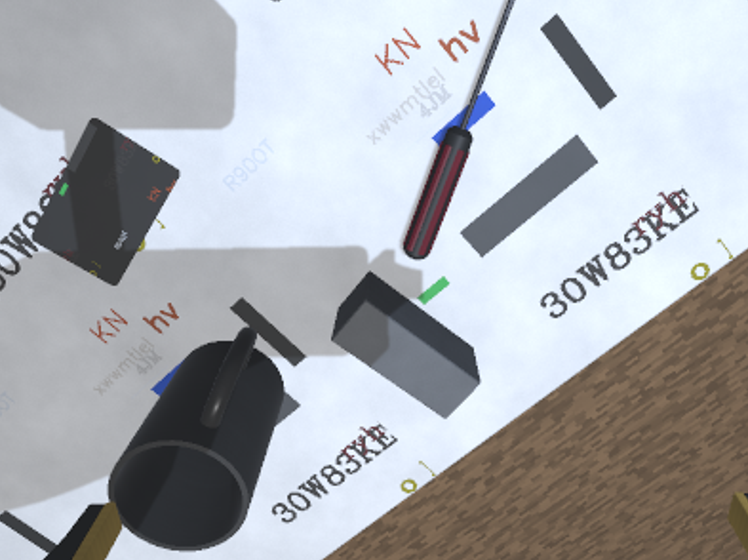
Operator: Could you tell me how far to the left or right the mug is from the fingers?
Robot: 5.4 inches to the left
Operator: Is the screwdriver found on the right side of the jaws from the camera's view?
Robot: Yes
Operator: What's the fingertip-to-target distance if the target is the card?
Robot: 13.0 inches
Operator: What translation of the gripper, in its own frame, lands the fingertips on the point at (191,517)?
Robot: 5.0 inches to the left; 7.2 inches down; 7.3 inches forward
Operator: After going 5.8 inches forward, am I still short of the mug?
Robot: Yes
